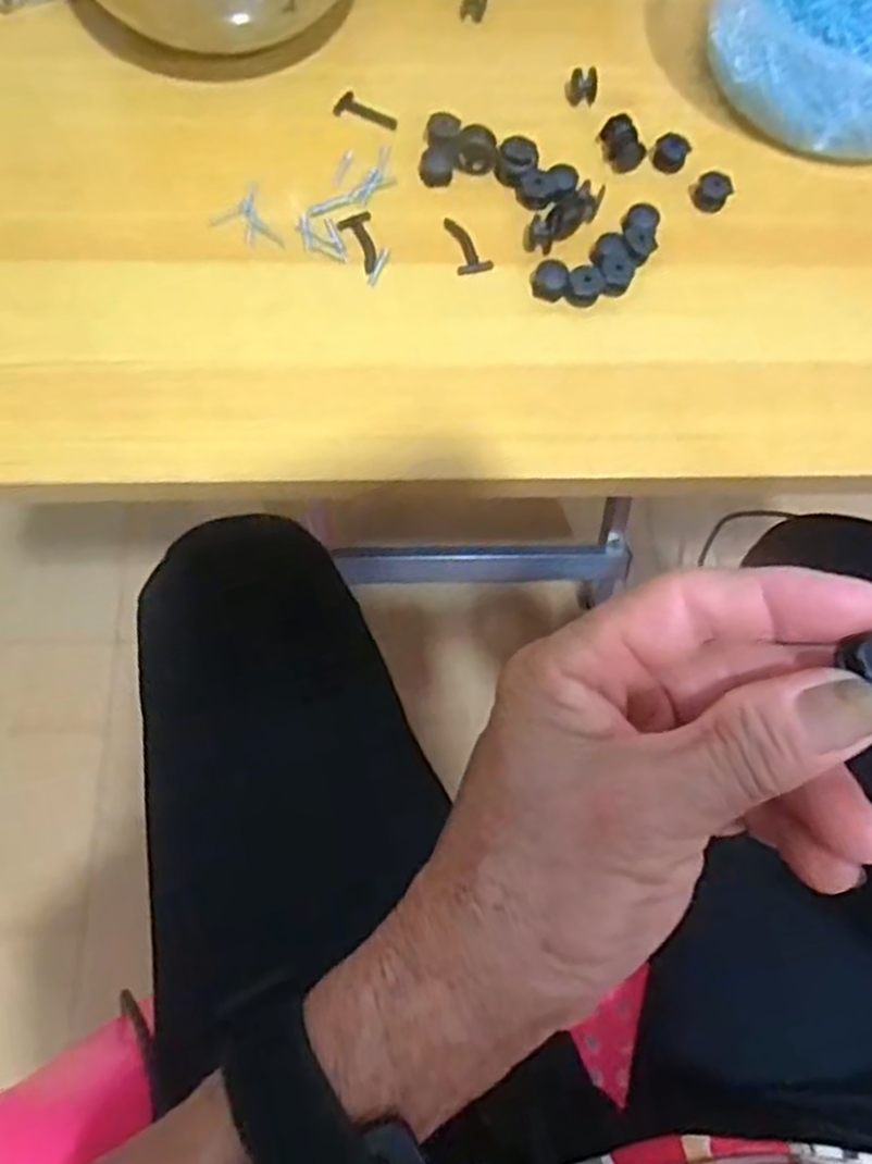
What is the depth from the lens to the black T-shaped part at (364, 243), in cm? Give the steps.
Edges: (340, 220), (373, 272)
Physical size parallel to the image plane ≈ 2.4 cm
Apparent size = √((373 − 340)² + (272 − 220)²) = 62 px
Focal length ≈ 840 px
Depth = focal length × physical size ÷ apparent size = 840 × 2.4 ÷ 62 = 32.5 cm
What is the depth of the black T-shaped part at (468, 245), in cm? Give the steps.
Edges: (450, 218), (467, 276)
Physical size parallel to the image plane ≈ 2.3 cm
Apparent size = √((467 − 450)² + (276 − 218)²) = 60 px
Depth = focal length × physical size ÷ apparent size = 840 × 2.3 ÷ 60 = 32.2 cm
